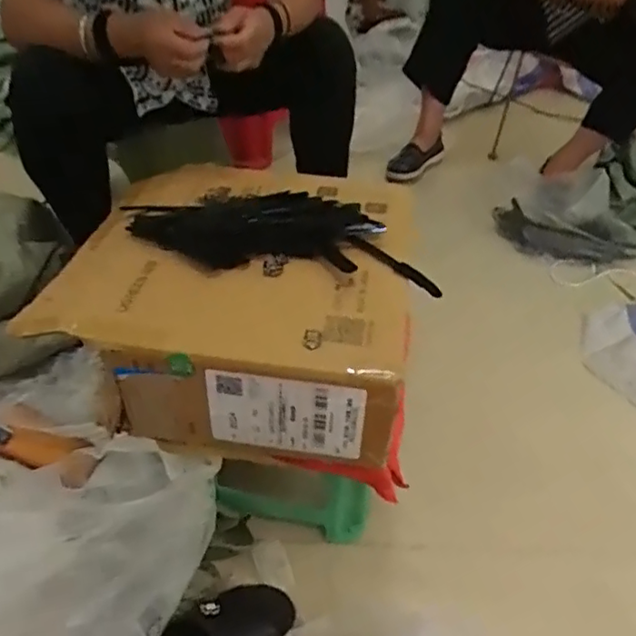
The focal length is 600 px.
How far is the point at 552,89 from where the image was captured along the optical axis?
83.44 inches

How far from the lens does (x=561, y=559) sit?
759 millimetres

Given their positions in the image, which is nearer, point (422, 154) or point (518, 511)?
point (518, 511)

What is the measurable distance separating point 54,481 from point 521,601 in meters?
0.605

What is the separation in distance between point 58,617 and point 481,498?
1.652 feet

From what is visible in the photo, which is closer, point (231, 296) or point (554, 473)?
point (231, 296)

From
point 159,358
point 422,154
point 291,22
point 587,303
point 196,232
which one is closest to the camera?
point 159,358

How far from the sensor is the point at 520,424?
73.9cm

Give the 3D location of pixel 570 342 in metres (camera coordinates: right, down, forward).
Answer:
(0.451, 0.045, 1.070)

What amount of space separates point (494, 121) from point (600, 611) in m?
1.336

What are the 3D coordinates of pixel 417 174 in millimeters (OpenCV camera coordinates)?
(251, -361, 1507)

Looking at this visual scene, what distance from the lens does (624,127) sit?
54.09 inches

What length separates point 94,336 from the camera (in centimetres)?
57.0

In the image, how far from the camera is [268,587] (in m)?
0.733

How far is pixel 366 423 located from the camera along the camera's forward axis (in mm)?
577

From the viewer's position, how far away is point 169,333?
0.574m

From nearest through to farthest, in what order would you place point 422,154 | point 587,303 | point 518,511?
point 518,511 → point 587,303 → point 422,154

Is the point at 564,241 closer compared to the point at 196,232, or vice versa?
the point at 196,232

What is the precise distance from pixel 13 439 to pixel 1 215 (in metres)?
0.423

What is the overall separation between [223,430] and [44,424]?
313 mm

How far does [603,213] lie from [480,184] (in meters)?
0.337

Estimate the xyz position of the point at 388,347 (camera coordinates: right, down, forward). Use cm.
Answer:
(6.7, 2.8, 56.7)

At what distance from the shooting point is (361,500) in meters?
0.778
